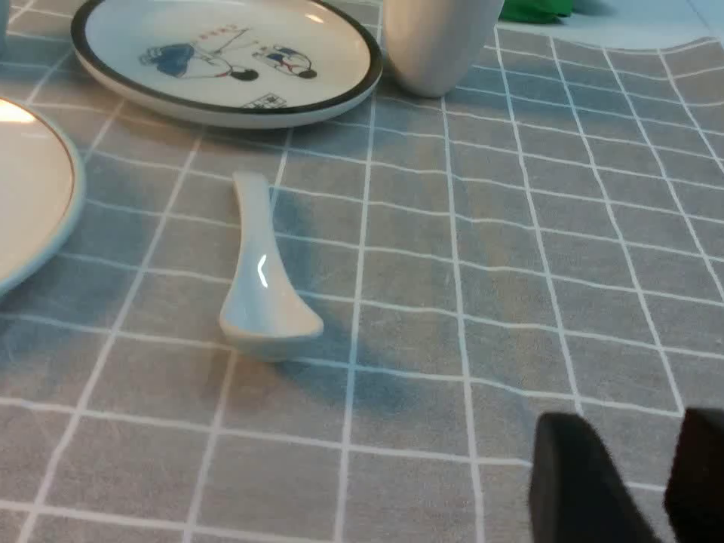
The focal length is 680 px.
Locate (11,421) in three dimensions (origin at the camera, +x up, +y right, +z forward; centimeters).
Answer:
(-5.1, -12.0, 23.9)

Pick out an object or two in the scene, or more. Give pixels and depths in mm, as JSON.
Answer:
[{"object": "spoon", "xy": [262, 280], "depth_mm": 287}]

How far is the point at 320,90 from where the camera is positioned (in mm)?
428

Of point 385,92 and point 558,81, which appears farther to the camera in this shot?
point 558,81

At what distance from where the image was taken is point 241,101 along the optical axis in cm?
41.2

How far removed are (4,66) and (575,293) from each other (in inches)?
13.61

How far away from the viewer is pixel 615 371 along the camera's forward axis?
11.89 inches

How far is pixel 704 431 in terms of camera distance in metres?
0.101

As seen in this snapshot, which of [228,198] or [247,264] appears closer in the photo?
[247,264]

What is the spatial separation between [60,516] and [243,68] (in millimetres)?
305

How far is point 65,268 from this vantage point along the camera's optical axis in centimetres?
29.6

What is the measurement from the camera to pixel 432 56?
1.437ft

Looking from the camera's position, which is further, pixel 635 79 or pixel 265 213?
pixel 635 79

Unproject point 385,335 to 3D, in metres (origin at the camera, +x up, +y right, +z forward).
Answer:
(-0.028, 0.010, 0.297)

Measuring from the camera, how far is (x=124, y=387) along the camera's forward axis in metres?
0.256

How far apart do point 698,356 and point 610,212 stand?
10.9 cm

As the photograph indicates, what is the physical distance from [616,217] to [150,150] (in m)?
0.263

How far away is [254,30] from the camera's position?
18.93 inches
